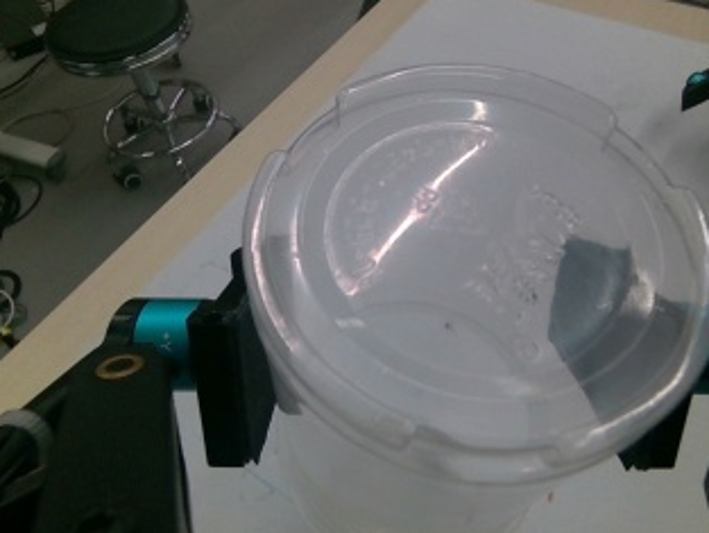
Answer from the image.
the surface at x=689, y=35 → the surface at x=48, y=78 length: 75.7 inches.
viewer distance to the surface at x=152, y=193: 55.2 inches.
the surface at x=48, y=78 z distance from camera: 69.4 inches.
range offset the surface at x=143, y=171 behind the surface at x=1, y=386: 41.1 inches.
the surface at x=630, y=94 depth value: 20.9 inches.
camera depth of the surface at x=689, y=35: 23.6 inches.
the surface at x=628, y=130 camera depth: 19.7 inches.
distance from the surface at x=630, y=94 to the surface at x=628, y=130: 2.5 inches.
